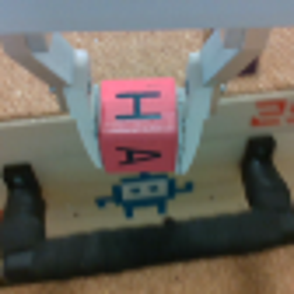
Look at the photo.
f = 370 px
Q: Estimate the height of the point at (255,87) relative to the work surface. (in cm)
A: 0.0
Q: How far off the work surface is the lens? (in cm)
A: 16.9
